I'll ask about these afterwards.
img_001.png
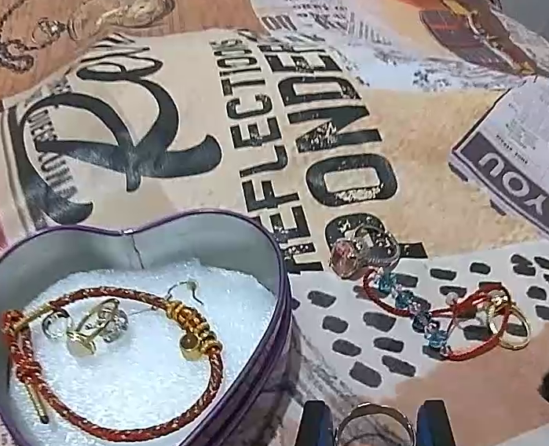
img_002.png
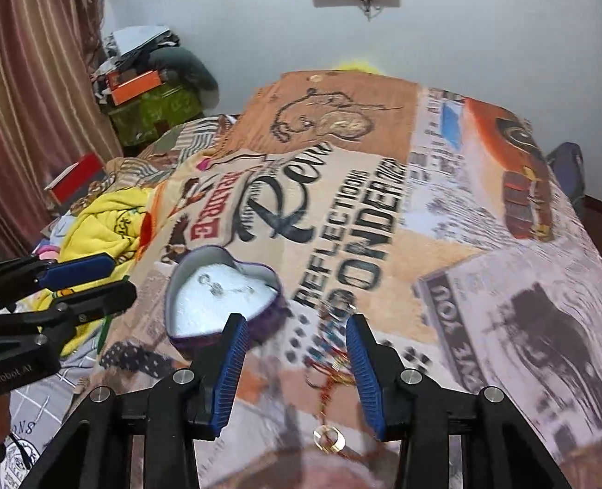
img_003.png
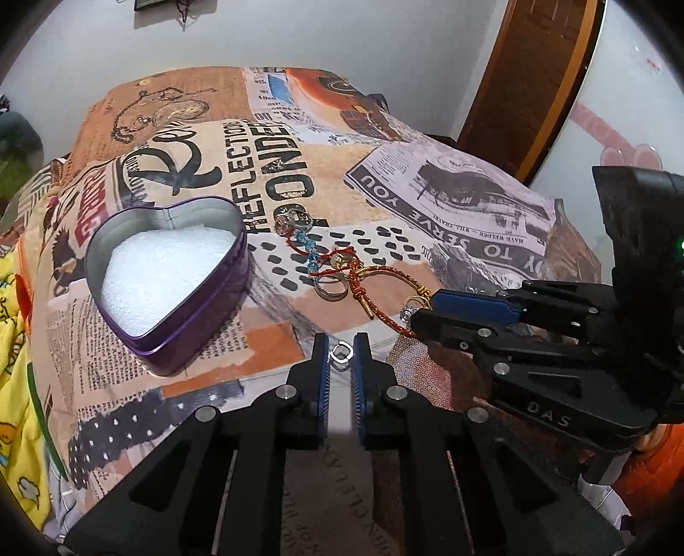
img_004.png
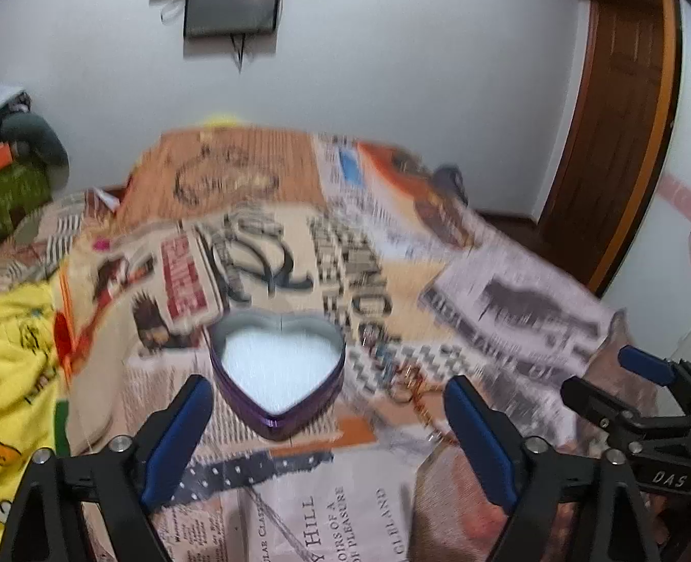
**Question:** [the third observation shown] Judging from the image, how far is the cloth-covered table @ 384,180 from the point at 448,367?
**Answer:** 0.194 m

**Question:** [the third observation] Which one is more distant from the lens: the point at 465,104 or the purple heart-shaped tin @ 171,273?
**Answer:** the point at 465,104

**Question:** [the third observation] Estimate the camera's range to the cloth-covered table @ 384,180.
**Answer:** 0.259 m

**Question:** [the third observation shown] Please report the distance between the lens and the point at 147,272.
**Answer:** 0.113 m

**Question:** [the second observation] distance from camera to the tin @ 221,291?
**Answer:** 0.238 m

